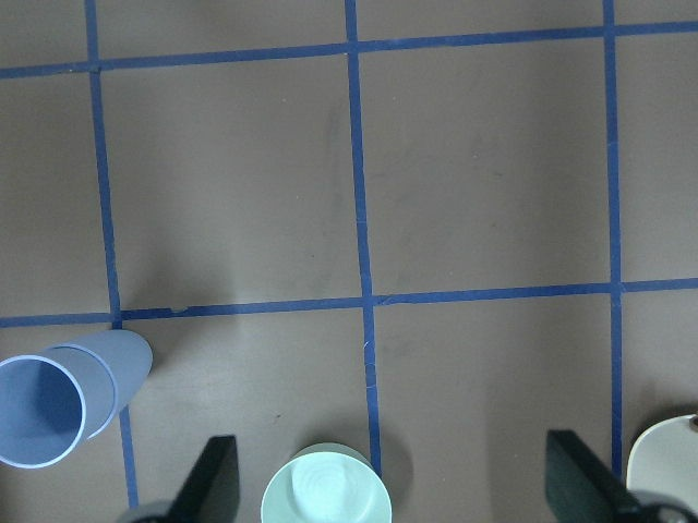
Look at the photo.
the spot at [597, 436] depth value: 50 centimeters
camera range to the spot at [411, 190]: 48 centimeters
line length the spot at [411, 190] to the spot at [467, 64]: 12 centimeters
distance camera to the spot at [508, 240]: 48 centimeters
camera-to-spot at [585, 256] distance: 48 centimeters
